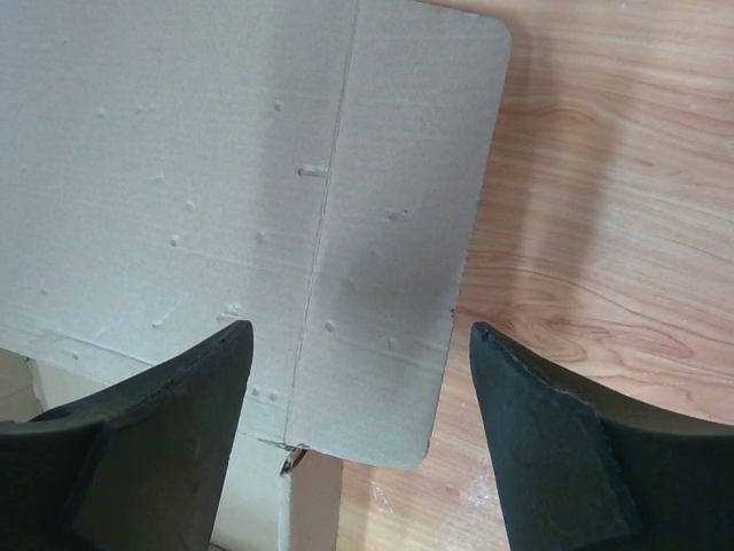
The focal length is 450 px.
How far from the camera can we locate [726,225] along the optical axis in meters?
0.153

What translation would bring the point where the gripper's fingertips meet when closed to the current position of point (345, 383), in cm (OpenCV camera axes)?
(-0.1, 2.4, 2.5)

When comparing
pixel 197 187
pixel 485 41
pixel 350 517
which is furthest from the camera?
pixel 350 517

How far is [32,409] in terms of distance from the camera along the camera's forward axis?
1.147 ft

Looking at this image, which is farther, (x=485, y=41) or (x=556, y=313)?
(x=556, y=313)

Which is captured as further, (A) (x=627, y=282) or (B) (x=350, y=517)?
(B) (x=350, y=517)

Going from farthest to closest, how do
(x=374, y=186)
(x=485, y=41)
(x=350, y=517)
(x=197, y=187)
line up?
1. (x=350, y=517)
2. (x=197, y=187)
3. (x=374, y=186)
4. (x=485, y=41)

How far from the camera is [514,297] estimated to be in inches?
7.39

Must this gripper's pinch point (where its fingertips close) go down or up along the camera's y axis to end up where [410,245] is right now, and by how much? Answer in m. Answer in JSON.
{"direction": "up", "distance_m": 0.030}

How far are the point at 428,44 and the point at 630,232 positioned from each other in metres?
0.100

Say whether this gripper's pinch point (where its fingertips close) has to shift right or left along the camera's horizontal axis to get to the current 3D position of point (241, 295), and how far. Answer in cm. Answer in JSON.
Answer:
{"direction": "left", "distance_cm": 4.5}

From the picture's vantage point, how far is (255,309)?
0.608 feet

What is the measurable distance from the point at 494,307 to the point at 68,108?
0.220 metres

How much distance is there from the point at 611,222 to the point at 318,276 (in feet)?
0.368

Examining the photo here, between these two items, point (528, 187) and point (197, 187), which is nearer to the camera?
point (528, 187)

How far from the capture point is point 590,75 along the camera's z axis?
0.494 ft

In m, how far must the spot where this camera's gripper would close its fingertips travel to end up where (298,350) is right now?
0.037

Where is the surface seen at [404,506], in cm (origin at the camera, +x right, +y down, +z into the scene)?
(2.3, 13.4, 25.4)

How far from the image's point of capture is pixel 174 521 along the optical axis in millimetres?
89

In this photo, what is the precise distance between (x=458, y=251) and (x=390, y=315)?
3.4 centimetres

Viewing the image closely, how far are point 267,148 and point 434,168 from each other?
7.0 centimetres

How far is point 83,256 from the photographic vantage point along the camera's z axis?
21.6cm

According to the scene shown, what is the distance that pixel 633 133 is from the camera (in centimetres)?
15.2

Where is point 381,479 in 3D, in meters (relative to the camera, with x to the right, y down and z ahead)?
(0.010, 0.117, 0.252)

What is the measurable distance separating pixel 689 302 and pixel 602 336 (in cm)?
3.3

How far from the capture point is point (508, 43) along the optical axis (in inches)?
5.70

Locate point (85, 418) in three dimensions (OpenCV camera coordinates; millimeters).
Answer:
(-44, 23, 70)
